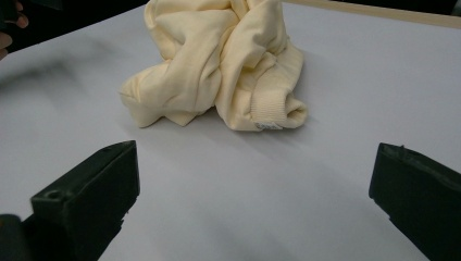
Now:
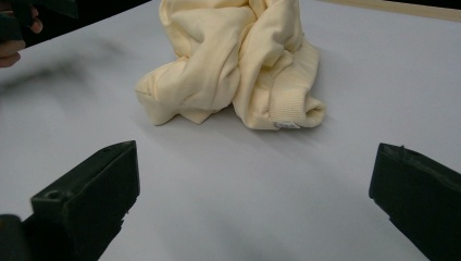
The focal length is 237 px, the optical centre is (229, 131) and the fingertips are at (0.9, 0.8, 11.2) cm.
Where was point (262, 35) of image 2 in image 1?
[243, 37]
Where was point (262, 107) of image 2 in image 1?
[244, 108]
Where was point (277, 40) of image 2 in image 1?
[259, 42]
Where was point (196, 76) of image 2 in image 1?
[177, 78]
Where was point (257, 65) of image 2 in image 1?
[237, 67]
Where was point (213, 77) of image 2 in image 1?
[194, 79]
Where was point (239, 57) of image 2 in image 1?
[221, 58]
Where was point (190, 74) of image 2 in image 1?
[172, 76]
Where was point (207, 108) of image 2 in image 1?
[190, 110]
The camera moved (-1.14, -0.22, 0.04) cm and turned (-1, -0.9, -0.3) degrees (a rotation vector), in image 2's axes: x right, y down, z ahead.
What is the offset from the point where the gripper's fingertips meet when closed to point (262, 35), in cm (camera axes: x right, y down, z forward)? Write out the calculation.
In image 1: (243, 37)
Lens distortion: small
Without the rotation = (243, 37) rotated by (1, 0.9, 0.3) degrees = (247, 32)
Shift in x = 247 - 262 = -15 px
Pixels from centre = 247 - 229 = 18 px
Depth = (focal length × move right - pixels from centre × move ahead) / shift = (237 × (-1.14) - 18 × 0.04) / (-15) = (-270.18 - 0.72) / (-15) = -270.9 / (-15) = 18.1 cm
Right of the camera = (x - centre x) × depth / focal length = (262 - 229) × 18.1 / 237 = 2.5 cm
Down from the camera = (y - centre y) × depth / focal length = (35 - 131) × 18.1 / 237 = -7.3 cm
Offset = (right, down, depth) - fingertips = (2.5, -7.3, 18.1) - (0.9, 0.8, 11.2) = (1.6, -8.1, 6.9) cm
Is that point where the fingertips would close? no
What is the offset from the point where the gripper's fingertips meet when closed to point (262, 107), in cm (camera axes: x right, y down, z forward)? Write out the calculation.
In image 1: (244, 108)
Lens distortion: small
Without the rotation = (244, 108) rotated by (1, 0.9, 0.3) degrees = (248, 104)
Shift in x = 248 - 262 = -14 px
Pixels from centre = 248 - 229 = 19 px
Depth = (focal length × move right - pixels from centre × move ahead) / shift = (237 × (-1.14) - 19 × 0.04) / (-14) = (-270.18 - 0.76) / (-14) = -270.94 / (-14) = 19.4 cm
Right of the camera = (x - centre x) × depth / focal length = (262 - 229) × 19.4 / 237 = 2.7 cm
Down from the camera = (y - centre y) × depth / focal length = (107 - 131) × 19.4 / 237 = -2.0 cm
Offset = (right, down, depth) - fingertips = (2.7, -2.0, 19.4) - (0.9, 0.8, 11.2) = (1.8, -2.8, 8.2) cm
Is that point where the fingertips would close? no
